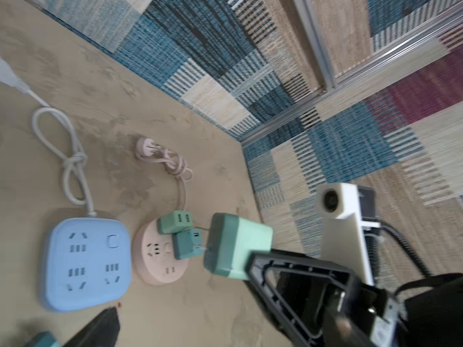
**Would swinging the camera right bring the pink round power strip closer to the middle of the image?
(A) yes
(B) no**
B

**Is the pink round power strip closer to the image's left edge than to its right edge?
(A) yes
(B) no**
A

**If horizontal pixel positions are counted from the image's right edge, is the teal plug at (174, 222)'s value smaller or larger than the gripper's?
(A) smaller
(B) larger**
B

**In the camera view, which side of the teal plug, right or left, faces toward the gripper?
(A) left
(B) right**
B

